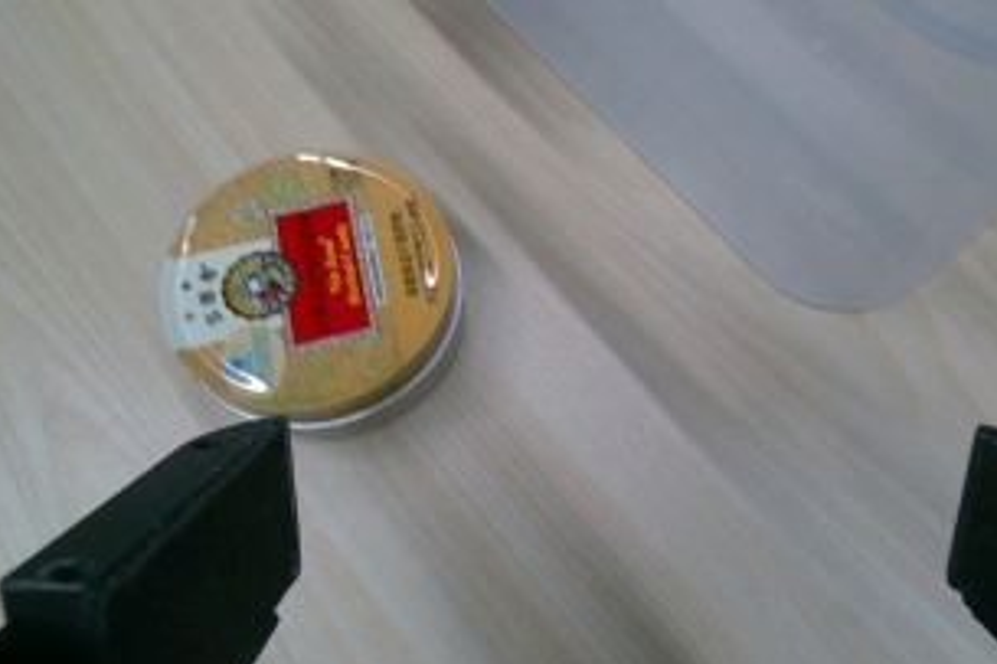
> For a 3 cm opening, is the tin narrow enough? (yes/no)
no
